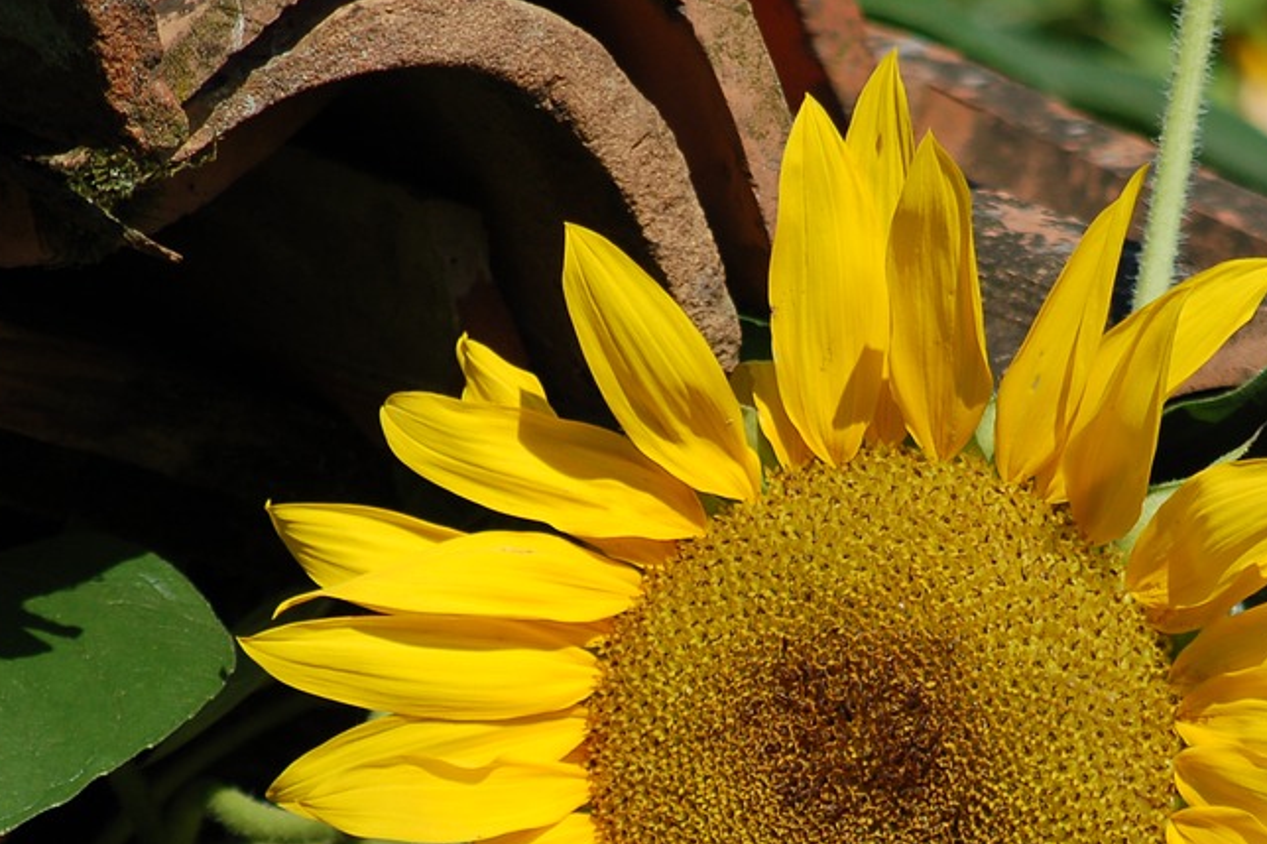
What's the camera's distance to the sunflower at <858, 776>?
0.605 meters
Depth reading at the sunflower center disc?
0.605 meters
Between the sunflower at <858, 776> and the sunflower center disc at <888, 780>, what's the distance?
0.005 meters
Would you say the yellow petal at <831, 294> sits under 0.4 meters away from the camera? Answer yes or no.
no
